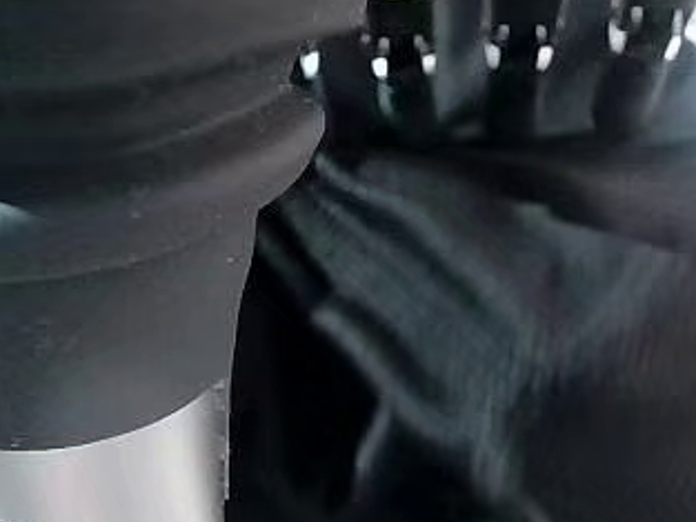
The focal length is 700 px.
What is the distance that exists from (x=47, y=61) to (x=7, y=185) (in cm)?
1.0

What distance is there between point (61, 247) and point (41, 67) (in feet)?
0.04

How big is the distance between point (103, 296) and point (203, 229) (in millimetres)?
10

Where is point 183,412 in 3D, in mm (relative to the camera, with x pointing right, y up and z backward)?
(-17, -15, -72)

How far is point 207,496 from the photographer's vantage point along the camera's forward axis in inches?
3.20

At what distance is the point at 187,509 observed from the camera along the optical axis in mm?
79

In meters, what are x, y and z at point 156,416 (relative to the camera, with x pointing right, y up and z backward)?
(-0.019, -0.016, -0.070)

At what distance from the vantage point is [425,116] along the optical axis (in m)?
0.14

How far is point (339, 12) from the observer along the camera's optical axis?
0.07 metres

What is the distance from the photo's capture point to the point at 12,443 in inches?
2.68

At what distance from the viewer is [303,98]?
0.227ft

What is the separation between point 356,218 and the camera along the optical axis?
150 millimetres

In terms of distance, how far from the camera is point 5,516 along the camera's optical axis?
0.248 ft

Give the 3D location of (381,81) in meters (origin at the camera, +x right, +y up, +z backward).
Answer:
(0.007, 0.035, -0.142)

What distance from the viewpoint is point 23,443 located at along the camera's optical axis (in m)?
0.07

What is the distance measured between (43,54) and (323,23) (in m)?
0.03
